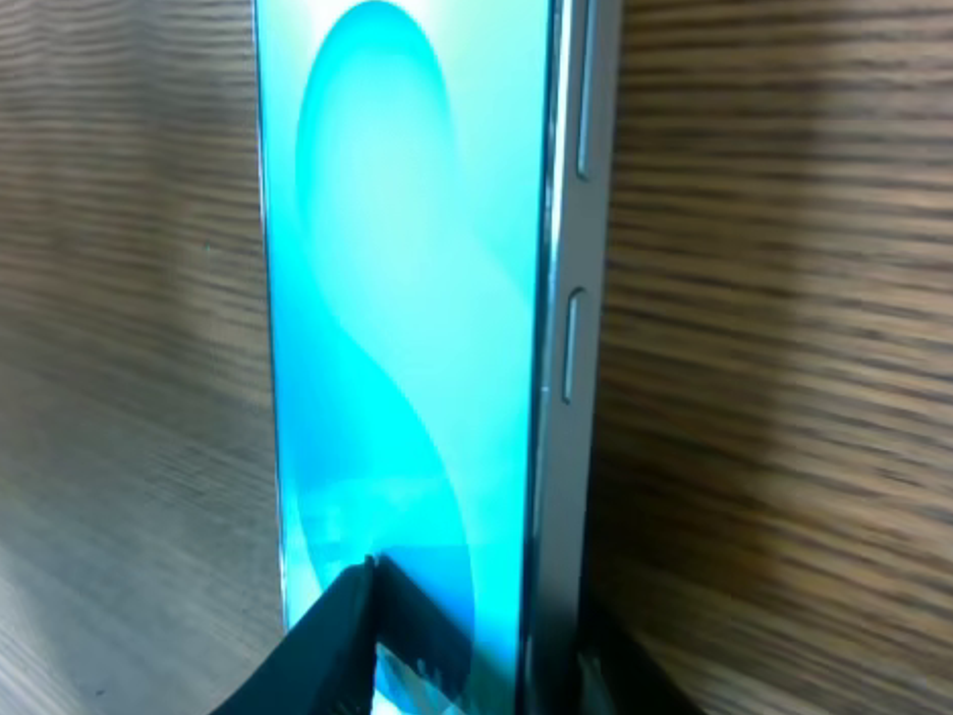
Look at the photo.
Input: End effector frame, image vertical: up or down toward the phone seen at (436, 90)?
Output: Up.
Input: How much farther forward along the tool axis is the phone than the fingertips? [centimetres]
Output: About 0.6 centimeters.
